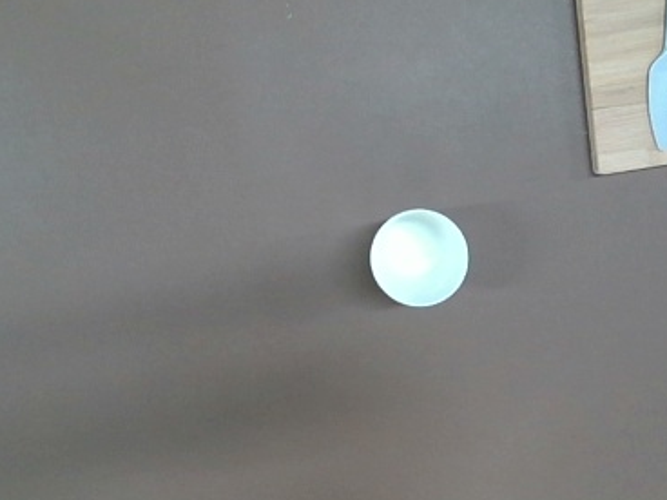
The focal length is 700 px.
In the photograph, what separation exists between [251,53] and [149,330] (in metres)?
0.261

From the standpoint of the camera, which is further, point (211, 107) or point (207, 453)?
point (207, 453)

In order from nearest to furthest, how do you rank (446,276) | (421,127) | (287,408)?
(446,276) → (421,127) → (287,408)

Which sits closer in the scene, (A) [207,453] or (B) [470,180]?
(B) [470,180]

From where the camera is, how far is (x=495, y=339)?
632mm

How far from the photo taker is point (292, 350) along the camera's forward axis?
2.113 feet

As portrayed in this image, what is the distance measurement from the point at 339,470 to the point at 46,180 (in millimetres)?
374

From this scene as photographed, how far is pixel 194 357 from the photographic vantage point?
650 mm

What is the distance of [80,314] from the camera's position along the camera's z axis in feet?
2.135

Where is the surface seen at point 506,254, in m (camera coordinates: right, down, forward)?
(0.155, 0.005, 0.621)

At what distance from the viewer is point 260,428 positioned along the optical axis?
65.5 centimetres

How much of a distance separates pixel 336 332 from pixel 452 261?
14.0 cm

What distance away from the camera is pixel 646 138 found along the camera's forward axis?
23.22 inches

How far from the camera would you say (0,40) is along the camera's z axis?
623mm

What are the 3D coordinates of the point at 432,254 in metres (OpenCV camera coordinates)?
(0.081, 0.004, 0.567)

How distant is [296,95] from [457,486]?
0.390 m

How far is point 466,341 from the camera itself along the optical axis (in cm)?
63.3

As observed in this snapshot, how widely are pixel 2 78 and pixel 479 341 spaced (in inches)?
18.62

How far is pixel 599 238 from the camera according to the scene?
614 millimetres

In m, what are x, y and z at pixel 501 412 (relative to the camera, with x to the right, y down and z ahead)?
(0.158, 0.153, 0.640)

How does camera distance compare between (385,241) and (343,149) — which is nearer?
(385,241)

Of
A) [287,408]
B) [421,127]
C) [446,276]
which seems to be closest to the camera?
[446,276]

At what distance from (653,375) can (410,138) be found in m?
0.314
